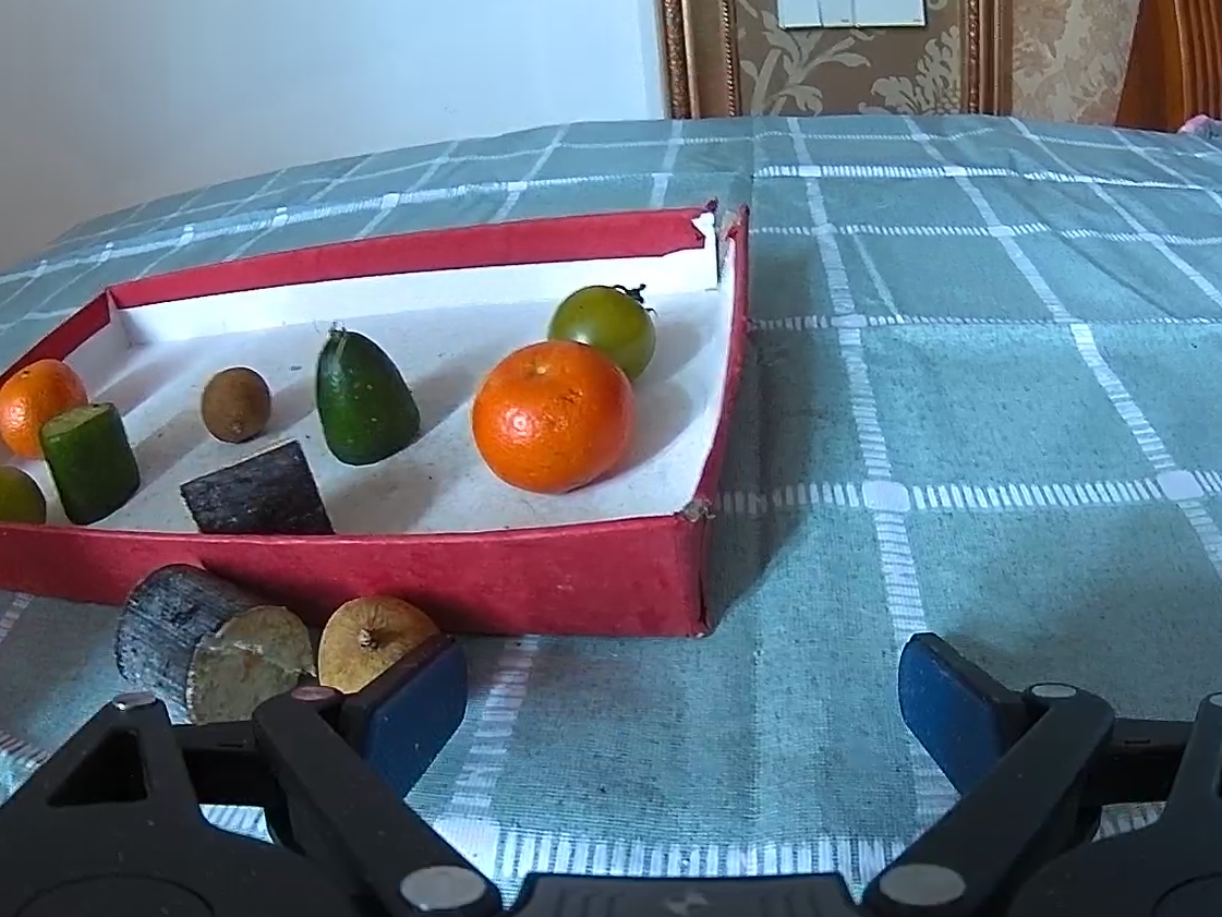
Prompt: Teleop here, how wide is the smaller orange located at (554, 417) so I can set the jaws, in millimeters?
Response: 45 mm.

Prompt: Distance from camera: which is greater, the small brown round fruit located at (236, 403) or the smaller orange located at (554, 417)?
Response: The small brown round fruit.

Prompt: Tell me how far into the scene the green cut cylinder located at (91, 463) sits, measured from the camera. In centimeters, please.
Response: 22.2 cm.

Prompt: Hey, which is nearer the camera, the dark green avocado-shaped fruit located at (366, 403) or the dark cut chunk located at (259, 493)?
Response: The dark cut chunk.

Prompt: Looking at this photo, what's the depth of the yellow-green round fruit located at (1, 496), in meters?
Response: 0.198 m.

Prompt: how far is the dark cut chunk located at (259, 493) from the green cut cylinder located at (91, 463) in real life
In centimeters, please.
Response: 10.2 cm.

